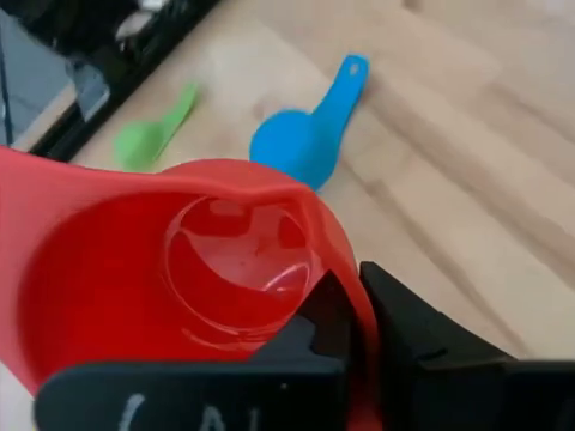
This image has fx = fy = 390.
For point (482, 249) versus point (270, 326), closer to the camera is point (270, 326).
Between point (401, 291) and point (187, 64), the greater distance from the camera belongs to point (187, 64).
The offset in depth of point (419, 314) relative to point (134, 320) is -52 mm.
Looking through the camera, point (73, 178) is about 97 mm away.
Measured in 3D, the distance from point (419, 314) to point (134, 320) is 91 mm.
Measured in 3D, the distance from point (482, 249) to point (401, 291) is 189 mm.
